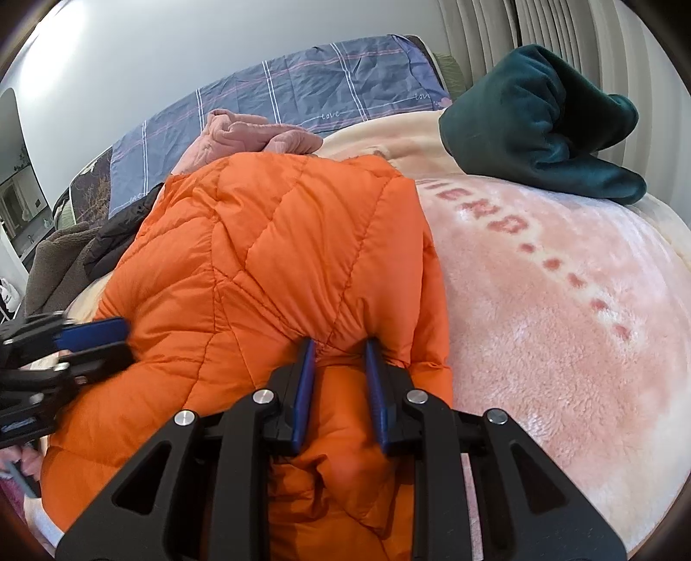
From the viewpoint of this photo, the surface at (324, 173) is 13.3cm away.
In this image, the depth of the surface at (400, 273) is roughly 11.1cm.
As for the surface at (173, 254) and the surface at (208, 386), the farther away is the surface at (173, 254).
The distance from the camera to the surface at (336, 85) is 82.4cm.
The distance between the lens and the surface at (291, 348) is 11.1cm.
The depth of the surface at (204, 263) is 11.9cm.
